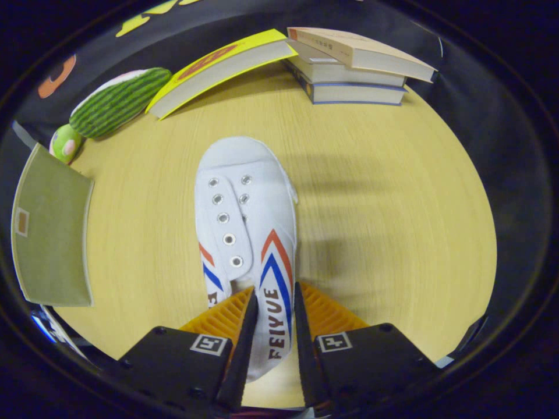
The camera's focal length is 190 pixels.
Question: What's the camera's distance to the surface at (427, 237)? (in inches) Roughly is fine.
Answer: Close to 6 inches.

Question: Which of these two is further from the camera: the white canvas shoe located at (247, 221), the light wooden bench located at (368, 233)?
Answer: the light wooden bench

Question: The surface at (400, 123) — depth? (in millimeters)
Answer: About 221 millimeters.

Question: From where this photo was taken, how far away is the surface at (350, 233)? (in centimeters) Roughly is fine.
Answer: The surface at (350, 233) sits about 16 centimeters away.

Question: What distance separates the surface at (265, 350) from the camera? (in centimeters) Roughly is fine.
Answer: Looks like 10 centimeters.

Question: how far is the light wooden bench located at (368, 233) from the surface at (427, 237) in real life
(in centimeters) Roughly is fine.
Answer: About 8 centimeters.

